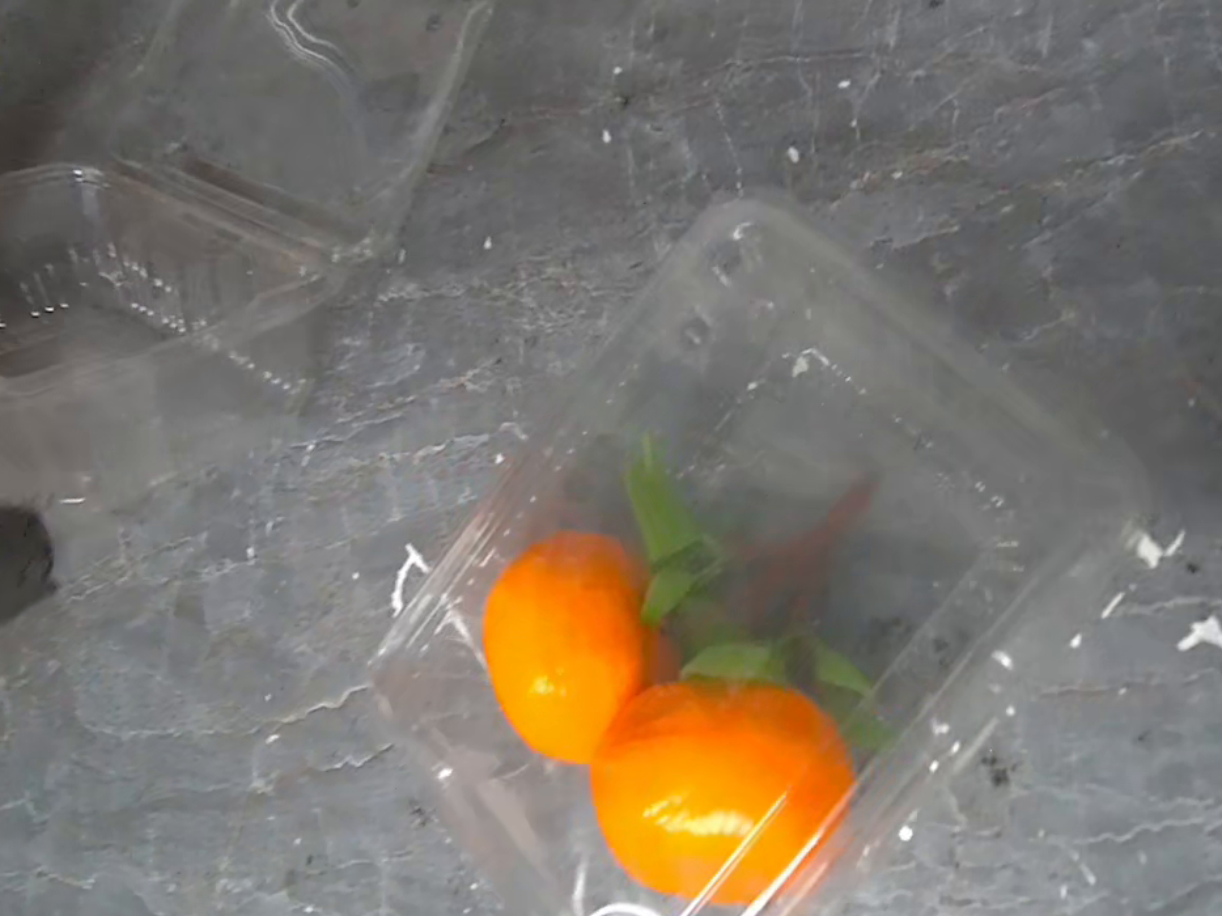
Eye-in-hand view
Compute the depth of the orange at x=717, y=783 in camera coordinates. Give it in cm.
19.7 cm

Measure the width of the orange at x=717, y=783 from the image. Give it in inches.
2.1 in

